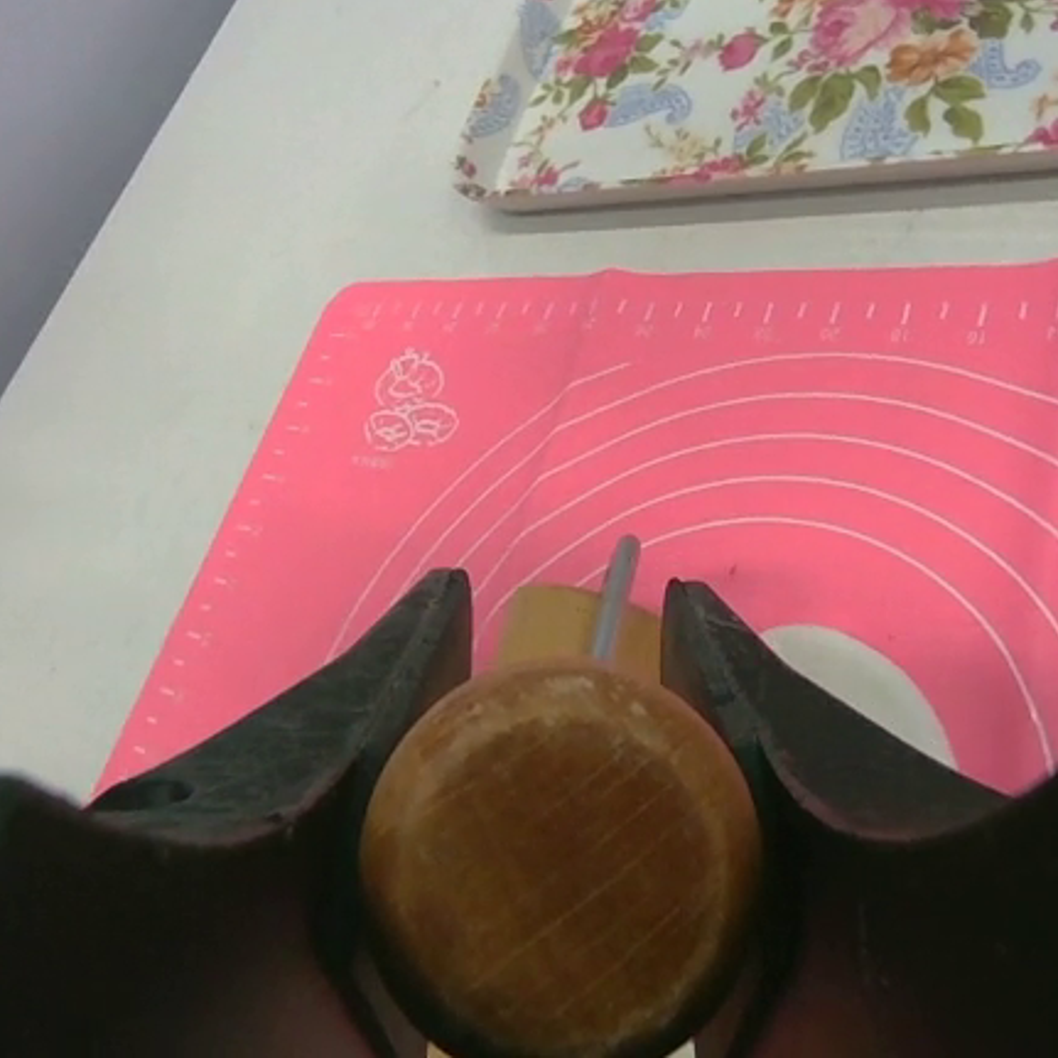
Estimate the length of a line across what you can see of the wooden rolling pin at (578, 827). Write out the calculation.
True span: about 2.8 cm
Endpoints: (375, 923), (731, 757)
Apparent span = sqrt((731 - 375)^2 + (923 - 757)^2) = 393 px
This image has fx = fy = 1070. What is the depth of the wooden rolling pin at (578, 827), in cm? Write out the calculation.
Distance from the camera = focal length * true span / apparent span = 1070 * 2.8 / 393 = 7.6 cm
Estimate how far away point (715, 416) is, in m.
0.288
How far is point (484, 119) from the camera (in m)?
0.382
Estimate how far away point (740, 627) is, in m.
0.118
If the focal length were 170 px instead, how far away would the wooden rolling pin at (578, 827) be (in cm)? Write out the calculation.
Distance from the camera = focal length * true span / apparent span = 170 * 2.8 / 393 = 1.2 cm
